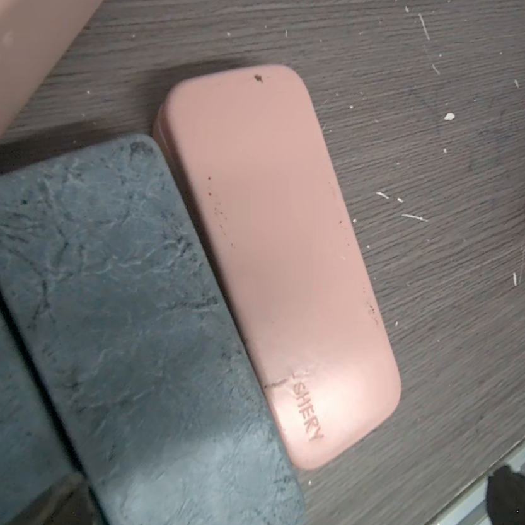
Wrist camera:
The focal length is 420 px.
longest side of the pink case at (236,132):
16 cm
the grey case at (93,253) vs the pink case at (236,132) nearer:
the grey case
